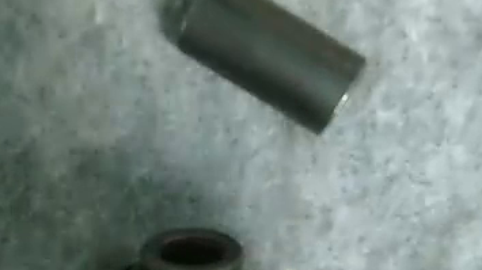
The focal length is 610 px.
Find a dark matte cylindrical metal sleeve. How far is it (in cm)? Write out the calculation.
Position in the image: (232, 29)
Endpoints: (190, 4), (345, 98)
Apparent size = sqrt((345 - 190)^2 + (98 - 4)^2) = 181 px
Actual size ≈ 3.3 cm
Depth = focal length * actual size / apparent size = 610 * 3.3 / 181 = 11.1 cm
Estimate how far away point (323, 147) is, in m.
0.12
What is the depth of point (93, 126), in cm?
12.3
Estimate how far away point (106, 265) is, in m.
0.12
